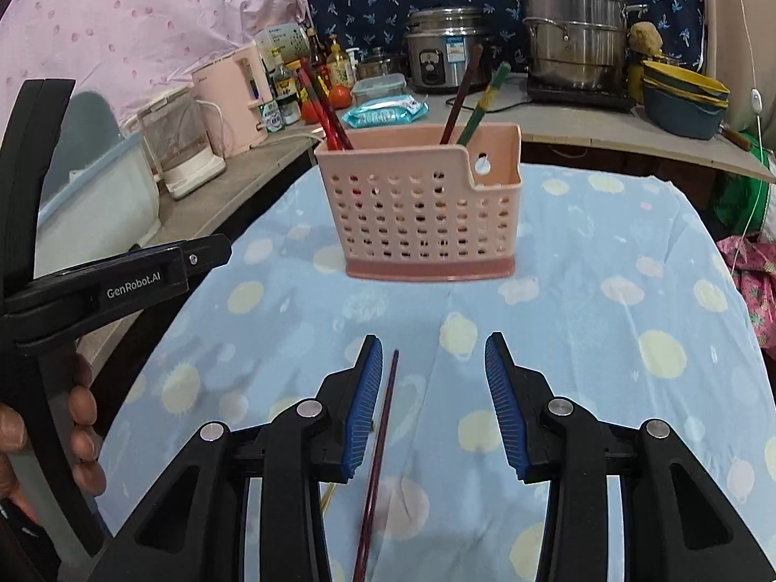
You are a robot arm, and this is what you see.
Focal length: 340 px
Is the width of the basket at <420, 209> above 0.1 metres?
yes
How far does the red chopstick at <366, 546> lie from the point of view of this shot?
16.2 centimetres
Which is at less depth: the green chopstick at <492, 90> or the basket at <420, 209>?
the green chopstick
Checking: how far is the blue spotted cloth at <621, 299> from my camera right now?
29.7 centimetres
